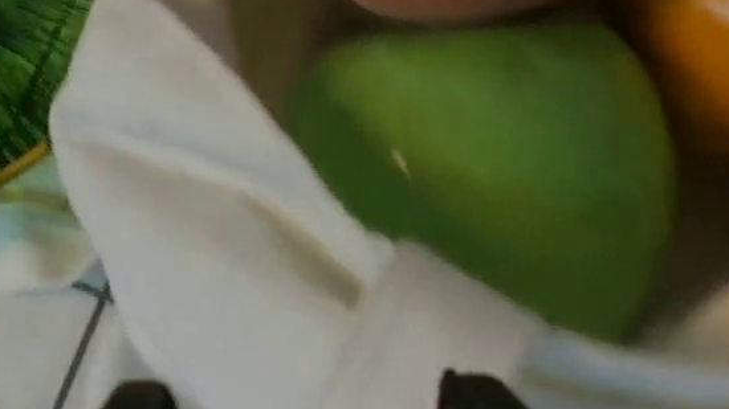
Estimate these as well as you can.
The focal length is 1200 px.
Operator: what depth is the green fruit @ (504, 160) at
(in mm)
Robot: 222 mm
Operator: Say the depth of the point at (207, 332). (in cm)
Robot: 21.8 cm
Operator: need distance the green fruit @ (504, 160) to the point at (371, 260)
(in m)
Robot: 0.041 m
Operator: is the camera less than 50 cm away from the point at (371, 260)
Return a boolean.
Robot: true
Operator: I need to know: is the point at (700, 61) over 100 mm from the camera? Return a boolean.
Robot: true
